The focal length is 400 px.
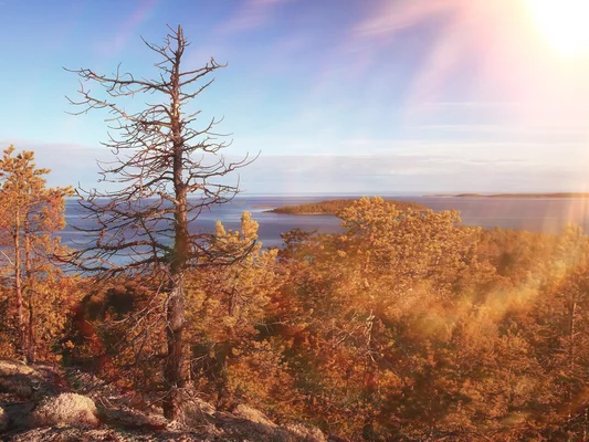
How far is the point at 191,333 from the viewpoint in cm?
1768

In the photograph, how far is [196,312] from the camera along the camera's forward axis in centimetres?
2257

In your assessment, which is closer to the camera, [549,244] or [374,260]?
[374,260]

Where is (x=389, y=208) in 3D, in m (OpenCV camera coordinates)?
(6.57, -0.87, 27.61)

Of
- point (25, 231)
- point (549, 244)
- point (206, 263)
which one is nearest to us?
point (206, 263)

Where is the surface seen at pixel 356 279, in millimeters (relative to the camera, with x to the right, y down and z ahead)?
(3966, 3740, 25557)

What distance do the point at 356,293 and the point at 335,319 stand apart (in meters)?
2.36

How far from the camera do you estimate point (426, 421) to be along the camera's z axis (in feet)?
73.0

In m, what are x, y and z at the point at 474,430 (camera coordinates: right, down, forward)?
(9.26, 10.78, 20.59)

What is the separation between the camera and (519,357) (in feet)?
80.3

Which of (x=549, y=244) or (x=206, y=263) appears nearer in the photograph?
(x=206, y=263)

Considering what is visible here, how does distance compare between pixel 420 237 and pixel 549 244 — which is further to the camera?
pixel 549 244

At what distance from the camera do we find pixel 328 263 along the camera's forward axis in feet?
87.8

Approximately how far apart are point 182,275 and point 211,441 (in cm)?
365

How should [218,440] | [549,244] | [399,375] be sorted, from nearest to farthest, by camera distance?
[218,440] → [399,375] → [549,244]

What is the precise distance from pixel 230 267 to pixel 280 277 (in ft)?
60.7

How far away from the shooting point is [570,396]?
22.5m

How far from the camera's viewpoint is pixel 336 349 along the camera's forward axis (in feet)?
80.2

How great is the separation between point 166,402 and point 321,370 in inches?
618

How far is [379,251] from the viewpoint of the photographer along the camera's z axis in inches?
1041

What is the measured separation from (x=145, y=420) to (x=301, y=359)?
18.1 m

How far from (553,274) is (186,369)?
34419 mm

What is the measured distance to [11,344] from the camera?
73.5ft
